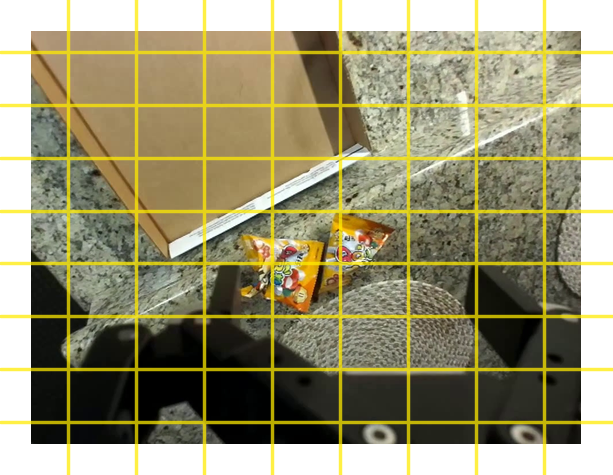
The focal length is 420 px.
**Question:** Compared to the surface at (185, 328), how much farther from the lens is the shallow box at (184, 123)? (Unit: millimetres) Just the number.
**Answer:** 426

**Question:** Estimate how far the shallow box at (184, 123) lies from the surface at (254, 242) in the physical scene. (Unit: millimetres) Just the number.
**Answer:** 185

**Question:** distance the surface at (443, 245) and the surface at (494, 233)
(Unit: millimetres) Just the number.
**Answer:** 86

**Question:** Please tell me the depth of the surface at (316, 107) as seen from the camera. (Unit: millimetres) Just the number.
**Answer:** 584

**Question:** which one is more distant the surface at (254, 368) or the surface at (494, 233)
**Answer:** surface at (494, 233)

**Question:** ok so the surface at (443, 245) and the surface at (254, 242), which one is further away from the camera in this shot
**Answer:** surface at (443, 245)

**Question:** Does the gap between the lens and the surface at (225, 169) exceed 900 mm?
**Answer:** No.

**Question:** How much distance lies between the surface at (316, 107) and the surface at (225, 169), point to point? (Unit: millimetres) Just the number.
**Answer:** 152

